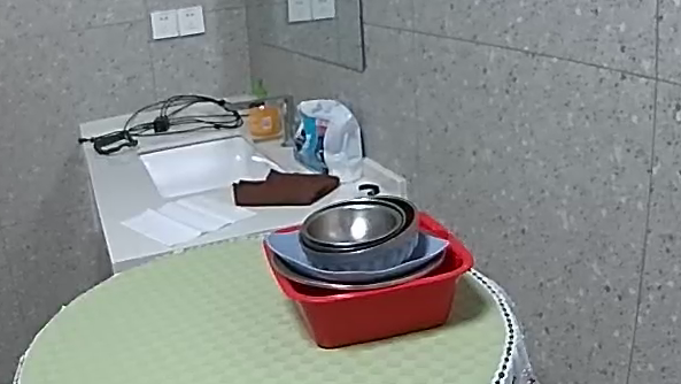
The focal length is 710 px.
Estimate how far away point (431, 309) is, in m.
0.78
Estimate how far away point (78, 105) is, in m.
2.12
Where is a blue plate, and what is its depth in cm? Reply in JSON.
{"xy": [284, 245], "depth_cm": 82.1}
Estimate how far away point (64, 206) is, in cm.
219.4
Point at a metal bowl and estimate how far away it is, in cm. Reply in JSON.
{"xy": [372, 230], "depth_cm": 83.0}
